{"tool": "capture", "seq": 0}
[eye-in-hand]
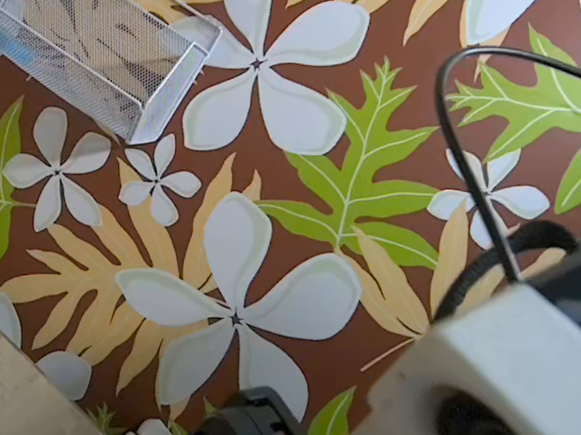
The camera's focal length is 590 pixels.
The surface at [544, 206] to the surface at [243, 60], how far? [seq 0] 331 millimeters
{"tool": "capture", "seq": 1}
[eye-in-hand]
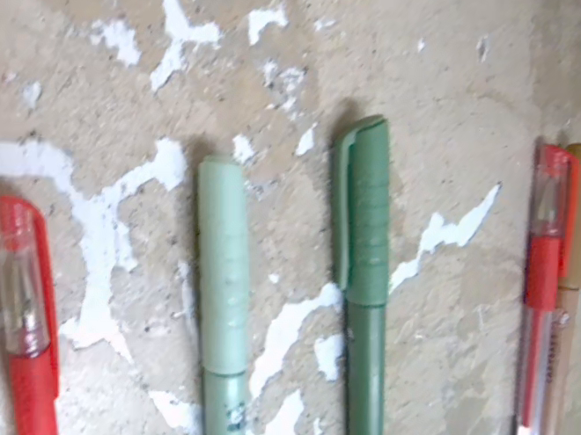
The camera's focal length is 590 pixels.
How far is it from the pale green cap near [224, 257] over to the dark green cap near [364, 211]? 59 millimeters
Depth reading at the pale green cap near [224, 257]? 168 millimeters
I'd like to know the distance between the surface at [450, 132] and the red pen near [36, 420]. 186 millimeters
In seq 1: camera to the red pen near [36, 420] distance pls 133 millimeters
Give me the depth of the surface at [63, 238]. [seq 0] 702 millimeters
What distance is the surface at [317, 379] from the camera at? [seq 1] 219 millimeters
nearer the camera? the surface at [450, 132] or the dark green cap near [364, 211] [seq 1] the dark green cap near [364, 211]
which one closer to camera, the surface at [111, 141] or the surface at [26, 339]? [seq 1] the surface at [26, 339]
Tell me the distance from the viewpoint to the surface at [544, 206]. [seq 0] 720 millimeters
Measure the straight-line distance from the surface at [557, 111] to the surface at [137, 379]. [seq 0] 522 millimeters
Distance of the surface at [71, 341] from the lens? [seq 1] 148 millimeters
